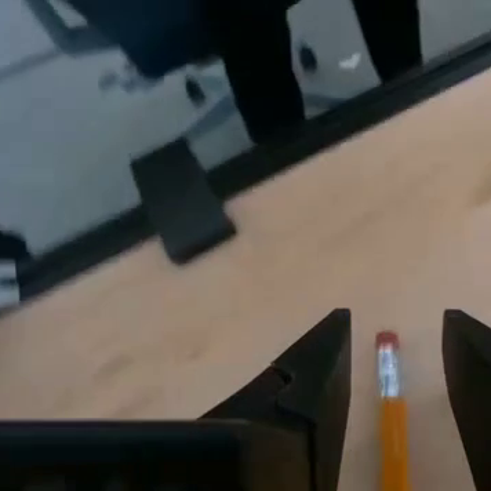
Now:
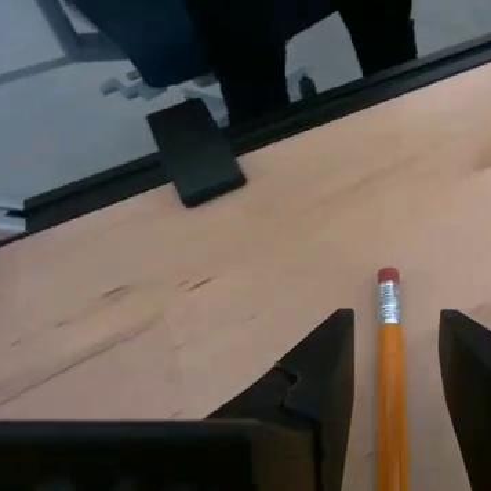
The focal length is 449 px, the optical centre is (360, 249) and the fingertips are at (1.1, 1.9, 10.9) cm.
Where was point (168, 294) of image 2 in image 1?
[164, 365]
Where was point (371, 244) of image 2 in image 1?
[368, 298]
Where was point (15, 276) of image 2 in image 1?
[12, 354]
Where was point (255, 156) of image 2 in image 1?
[245, 199]
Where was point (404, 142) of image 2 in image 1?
[403, 171]
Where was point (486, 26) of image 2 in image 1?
[487, 18]
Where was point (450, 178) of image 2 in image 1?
[451, 212]
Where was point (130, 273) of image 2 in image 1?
[124, 344]
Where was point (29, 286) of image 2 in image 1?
[25, 363]
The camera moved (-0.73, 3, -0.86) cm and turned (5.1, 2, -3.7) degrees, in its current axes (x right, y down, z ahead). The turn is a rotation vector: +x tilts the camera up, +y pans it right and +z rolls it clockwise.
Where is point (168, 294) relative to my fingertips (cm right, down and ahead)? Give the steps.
In image 1: (164, 365)
Lens distortion: small
With the camera's turn undone = (164, 365) rotated by (-5.1, -2, 3.7) degrees = (131, 397)
Parallax in y = 397 - 294 = 103 px
Pixels from centre = 397 - 249 = 148 px
Depth = (focal length * move down - pixels from centre * move ahead) / parallax = (449 * 3 - 148 * (-0.86)) / 103 = (1347 - (-127.28)) / 103 = 1474.28 / 103 = 14.3 cm
Right of the camera = (x - centre x) * depth / focal length = (168 - 360) * 14.3 / 449 = -6.1 cm
Down from the camera = (y - centre y) * depth / focal length = (294 - 249) * 14.3 / 449 = 1.4 cm
Offset = (right, down, depth) - fingertips = (-6.1, 1.4, 14.3) - (1.1, 1.9, 10.9) = (-7.2, -0.5, 3.4) cm
Between the fingers? no
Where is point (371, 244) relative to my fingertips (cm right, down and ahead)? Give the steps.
In image 1: (368, 298)
Lens distortion: small
With the camera's turn undone = (368, 298) rotated by (-5.1, -2, 3.7) degrees = (348, 339)
Parallax in y = 339 - 244 = 95 px
Pixels from centre = 339 - 249 = 90 px
Depth = (focal length * move down - pixels from centre * move ahead) / parallax = (449 * 3 - 90 * (-0.86)) / 95 = (1347 - (-77.4)) / 95 = 1424.4 / 95 = 15.0 cm
Right of the camera = (x - centre x) * depth / focal length = (371 - 360) * 15.0 / 449 = 0.4 cm
Down from the camera = (y - centre y) * depth / focal length = (244 - 249) * 15.0 / 449 = -0.2 cm
Offset = (right, down, depth) - fingertips = (0.4, -0.2, 15.0) - (1.1, 1.9, 10.9) = (-0.7, -2.1, 4.1) cm
Between the fingers? no
